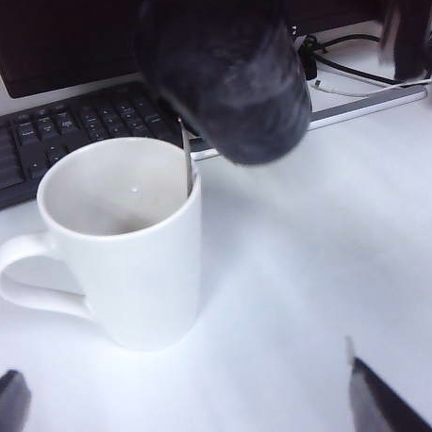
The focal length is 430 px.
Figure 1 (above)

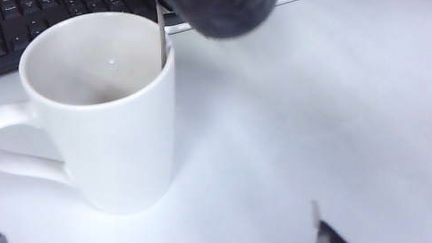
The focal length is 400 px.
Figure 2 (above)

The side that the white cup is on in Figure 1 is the left.
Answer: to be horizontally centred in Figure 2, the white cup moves right.
